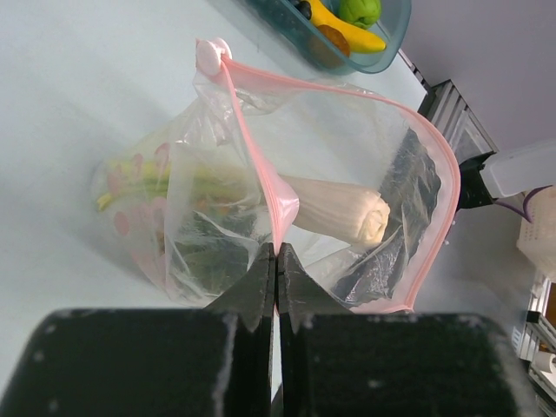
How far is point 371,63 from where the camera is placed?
1.673ft

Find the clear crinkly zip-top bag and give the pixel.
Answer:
[209, 226]

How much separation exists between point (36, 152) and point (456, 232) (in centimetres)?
70.8

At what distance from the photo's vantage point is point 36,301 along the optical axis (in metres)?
0.321

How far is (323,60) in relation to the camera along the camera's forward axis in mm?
516

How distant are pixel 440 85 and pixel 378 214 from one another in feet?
2.086

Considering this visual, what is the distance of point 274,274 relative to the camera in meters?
0.112

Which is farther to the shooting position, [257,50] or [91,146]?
[257,50]

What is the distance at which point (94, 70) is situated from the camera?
0.370 metres

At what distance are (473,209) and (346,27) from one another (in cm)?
47.6

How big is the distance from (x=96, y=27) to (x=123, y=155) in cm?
15.8

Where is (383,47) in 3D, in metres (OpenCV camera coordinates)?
(0.158, -0.253, 0.520)

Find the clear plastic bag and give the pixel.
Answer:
[201,252]

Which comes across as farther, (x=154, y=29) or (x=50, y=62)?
(x=154, y=29)

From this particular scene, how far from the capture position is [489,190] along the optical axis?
48.6 centimetres

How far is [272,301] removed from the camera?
0.304 ft

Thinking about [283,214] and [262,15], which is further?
[262,15]

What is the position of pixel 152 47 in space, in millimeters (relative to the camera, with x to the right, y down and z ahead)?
(-155, -198, 406)

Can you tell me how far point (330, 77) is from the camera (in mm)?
553
